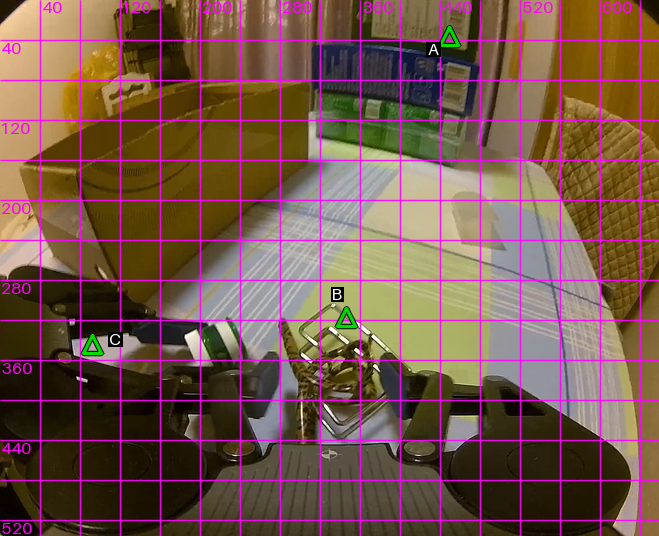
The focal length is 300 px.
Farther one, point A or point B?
point A

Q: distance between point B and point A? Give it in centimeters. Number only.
43.8

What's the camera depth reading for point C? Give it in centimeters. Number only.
19.7

